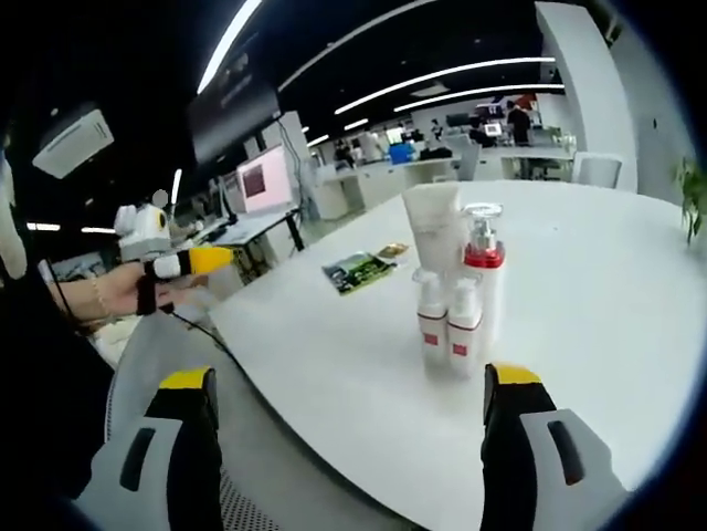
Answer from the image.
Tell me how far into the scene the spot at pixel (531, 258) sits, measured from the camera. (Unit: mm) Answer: 346 mm
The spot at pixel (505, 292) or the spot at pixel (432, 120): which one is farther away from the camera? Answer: the spot at pixel (432, 120)
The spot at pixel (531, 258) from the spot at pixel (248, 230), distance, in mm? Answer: 800 mm
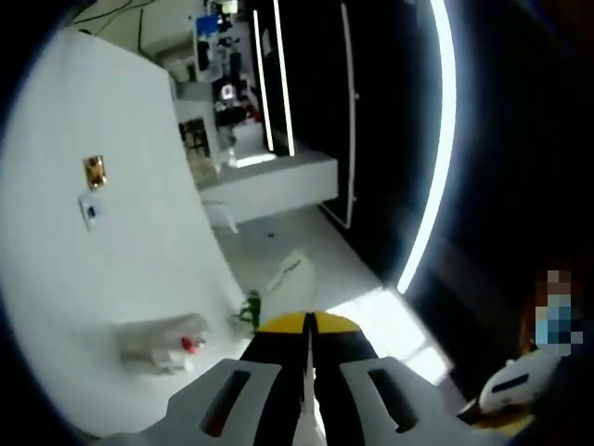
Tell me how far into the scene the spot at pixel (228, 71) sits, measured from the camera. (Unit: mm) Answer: 3679 mm
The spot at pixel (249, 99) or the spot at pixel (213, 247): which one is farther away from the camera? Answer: the spot at pixel (249, 99)
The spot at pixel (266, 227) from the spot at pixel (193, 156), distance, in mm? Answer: 1991 mm
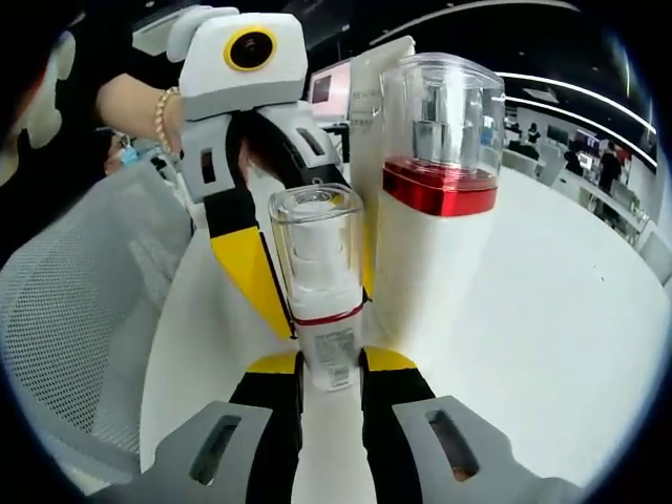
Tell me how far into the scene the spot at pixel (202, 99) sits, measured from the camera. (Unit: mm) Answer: 83 mm
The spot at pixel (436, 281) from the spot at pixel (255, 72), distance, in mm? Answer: 135 mm
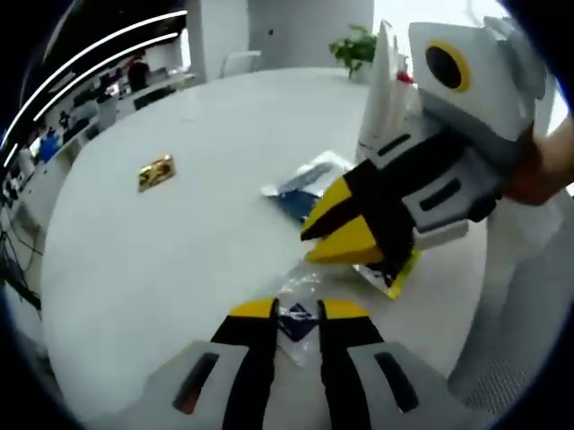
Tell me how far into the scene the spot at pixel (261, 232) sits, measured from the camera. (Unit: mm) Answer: 165 mm
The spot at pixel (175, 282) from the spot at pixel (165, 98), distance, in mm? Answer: 960 mm
